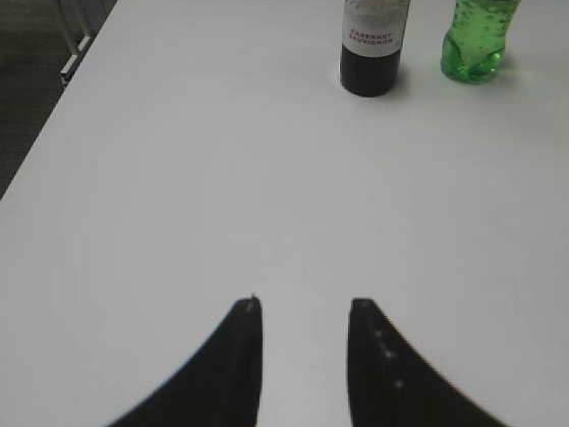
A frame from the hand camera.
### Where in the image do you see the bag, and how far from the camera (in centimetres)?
I can't find the bag in this picture.

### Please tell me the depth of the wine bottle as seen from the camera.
~49.1 cm

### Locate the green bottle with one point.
[478, 30]

